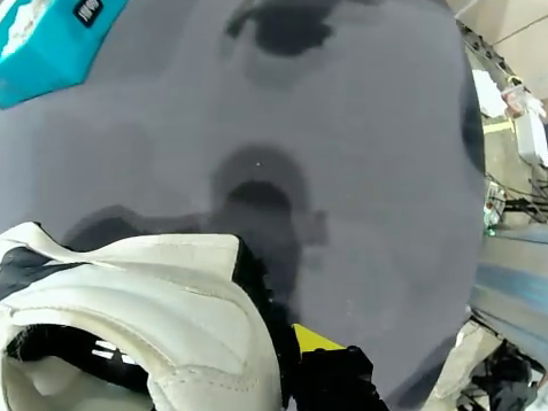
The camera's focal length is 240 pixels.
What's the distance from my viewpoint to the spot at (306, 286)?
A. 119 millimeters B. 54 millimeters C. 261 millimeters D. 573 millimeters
C. 261 millimeters
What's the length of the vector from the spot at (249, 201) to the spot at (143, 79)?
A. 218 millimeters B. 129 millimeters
A. 218 millimeters
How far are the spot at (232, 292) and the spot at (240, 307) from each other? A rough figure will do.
8 millimeters.
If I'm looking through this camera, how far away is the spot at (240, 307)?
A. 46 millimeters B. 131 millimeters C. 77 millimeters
C. 77 millimeters
